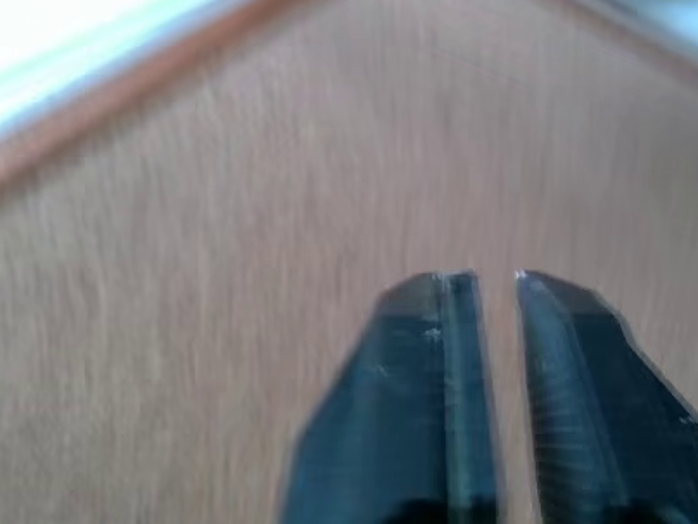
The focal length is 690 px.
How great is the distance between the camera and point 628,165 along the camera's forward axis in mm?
238

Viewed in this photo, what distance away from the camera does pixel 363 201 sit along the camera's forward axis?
0.678 feet

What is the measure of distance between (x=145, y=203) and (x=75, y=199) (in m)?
0.018

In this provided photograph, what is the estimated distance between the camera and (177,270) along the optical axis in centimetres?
18.1

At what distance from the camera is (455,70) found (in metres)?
0.253

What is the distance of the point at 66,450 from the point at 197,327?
0.040 metres

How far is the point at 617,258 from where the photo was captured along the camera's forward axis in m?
0.211

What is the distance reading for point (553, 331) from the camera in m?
0.077

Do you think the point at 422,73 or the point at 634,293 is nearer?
the point at 634,293

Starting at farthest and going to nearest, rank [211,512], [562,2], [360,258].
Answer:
[562,2] → [360,258] → [211,512]

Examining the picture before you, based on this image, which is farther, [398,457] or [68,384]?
[68,384]

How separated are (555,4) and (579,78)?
5.1 centimetres

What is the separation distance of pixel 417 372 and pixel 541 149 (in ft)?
0.600

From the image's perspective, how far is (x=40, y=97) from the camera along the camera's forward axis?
20.7 cm

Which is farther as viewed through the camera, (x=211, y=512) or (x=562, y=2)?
(x=562, y=2)

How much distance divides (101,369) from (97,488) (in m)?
0.028

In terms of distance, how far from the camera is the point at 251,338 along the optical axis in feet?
0.570

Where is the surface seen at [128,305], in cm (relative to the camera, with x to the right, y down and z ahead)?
(-5.3, 1.0, 17.3)

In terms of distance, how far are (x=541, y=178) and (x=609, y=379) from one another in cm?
16.7

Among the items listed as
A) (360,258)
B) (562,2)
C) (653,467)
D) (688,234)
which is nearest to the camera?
(653,467)

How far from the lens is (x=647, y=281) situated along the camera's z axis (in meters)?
0.207

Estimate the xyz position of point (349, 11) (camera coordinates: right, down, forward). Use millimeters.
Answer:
(1, -97, 262)

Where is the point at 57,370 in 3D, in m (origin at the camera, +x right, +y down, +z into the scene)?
(-0.065, 0.024, 0.160)
